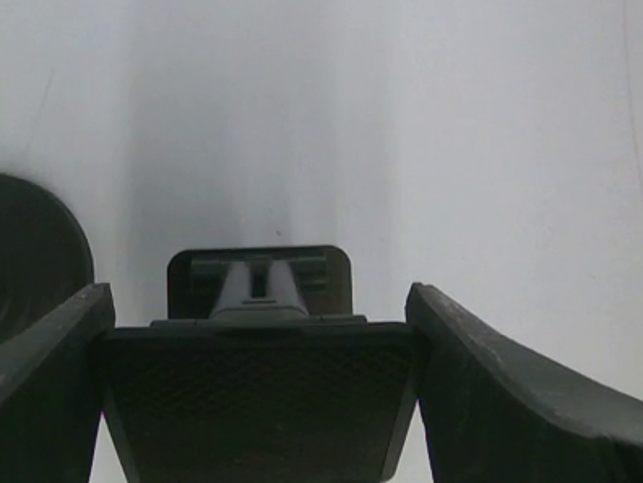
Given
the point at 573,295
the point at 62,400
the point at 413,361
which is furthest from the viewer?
the point at 573,295

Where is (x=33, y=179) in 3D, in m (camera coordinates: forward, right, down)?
(0.309, -0.146, -0.031)

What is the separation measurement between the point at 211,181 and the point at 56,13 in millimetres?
123

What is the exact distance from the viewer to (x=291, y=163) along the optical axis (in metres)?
0.308

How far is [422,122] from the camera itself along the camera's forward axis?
30.8cm

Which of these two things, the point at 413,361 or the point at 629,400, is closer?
the point at 629,400

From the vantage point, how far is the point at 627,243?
0.994 ft

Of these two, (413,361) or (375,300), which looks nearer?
(413,361)

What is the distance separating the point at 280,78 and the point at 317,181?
5.5 centimetres

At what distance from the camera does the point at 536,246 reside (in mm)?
304

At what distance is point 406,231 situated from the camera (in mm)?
305

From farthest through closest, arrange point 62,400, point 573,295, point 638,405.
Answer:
1. point 573,295
2. point 62,400
3. point 638,405

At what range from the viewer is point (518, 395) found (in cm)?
8.5

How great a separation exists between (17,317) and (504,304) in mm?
227

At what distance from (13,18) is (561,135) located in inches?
11.13

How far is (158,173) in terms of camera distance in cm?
30.9

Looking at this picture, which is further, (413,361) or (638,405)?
(413,361)

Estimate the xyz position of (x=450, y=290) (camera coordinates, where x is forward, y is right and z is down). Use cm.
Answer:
(30.3, 6.0, 2.2)

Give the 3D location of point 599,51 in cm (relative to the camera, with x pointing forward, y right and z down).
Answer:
(31.0, 13.4, -9.2)

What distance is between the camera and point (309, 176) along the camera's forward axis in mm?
308

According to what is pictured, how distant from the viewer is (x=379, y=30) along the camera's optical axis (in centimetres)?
31.2

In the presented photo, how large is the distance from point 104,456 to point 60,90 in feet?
0.598

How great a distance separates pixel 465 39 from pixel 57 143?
210mm
